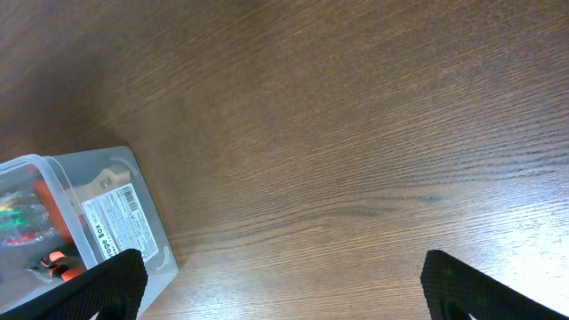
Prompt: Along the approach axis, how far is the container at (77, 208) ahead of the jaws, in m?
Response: Around 0.130 m forward.

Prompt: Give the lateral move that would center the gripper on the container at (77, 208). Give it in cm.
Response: 17.4 cm to the left or so.

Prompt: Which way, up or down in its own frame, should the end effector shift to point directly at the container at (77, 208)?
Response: Move the gripper down.

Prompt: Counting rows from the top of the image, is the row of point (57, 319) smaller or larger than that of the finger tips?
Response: The row number is larger for point (57, 319).

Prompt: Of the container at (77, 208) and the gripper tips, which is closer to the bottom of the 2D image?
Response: The gripper tips are nearer the bottom of the 2D image than the container at (77, 208).

